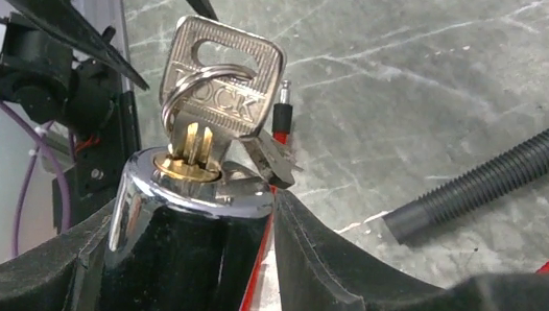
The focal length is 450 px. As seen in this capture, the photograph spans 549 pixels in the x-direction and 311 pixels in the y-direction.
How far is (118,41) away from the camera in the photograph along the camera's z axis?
577 millimetres

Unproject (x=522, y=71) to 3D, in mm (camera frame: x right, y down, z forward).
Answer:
(183, -63, 354)

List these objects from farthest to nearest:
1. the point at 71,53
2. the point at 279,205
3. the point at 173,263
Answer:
the point at 71,53, the point at 279,205, the point at 173,263

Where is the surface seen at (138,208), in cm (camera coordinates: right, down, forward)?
(-3.3, 1.3, 10.7)

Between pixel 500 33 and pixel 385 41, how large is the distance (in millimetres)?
89

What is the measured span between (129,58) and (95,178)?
16.5cm

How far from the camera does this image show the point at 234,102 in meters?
0.115

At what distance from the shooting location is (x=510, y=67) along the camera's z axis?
359 millimetres

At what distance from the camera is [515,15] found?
372mm

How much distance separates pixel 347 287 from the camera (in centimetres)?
7.4

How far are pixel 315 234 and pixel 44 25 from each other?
0.212 meters

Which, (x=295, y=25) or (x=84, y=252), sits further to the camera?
(x=295, y=25)

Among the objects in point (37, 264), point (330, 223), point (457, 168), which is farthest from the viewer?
point (330, 223)

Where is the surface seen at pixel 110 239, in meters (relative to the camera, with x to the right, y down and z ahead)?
(-0.039, 0.020, 0.104)

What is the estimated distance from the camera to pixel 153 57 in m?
0.540

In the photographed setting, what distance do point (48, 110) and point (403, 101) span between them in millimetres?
342

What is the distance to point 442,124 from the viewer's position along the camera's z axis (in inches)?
14.31

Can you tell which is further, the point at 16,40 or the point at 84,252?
the point at 16,40

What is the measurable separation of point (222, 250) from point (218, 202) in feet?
0.037

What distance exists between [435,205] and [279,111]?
6.12 inches

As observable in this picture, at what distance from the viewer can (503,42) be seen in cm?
36.8

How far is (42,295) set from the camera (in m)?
0.064

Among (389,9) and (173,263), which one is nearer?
(173,263)
